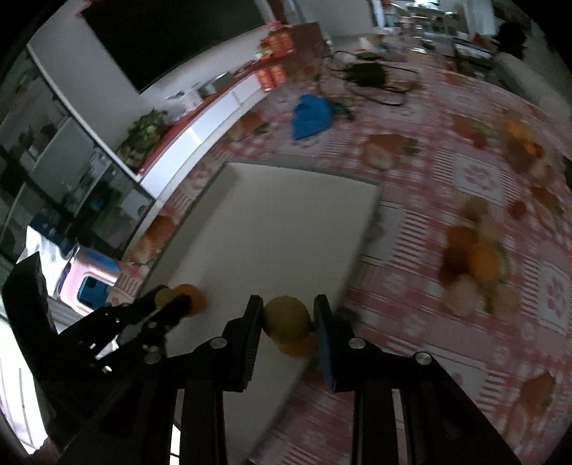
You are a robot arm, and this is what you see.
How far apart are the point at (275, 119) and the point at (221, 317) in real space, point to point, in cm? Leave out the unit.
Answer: 35
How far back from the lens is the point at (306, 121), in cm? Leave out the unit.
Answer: 31
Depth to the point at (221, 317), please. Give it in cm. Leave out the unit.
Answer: 20
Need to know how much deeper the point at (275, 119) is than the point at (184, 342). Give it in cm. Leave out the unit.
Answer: 16
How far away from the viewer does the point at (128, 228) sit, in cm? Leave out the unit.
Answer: 122
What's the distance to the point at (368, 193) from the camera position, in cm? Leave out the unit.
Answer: 20
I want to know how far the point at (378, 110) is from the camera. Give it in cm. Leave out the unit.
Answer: 30
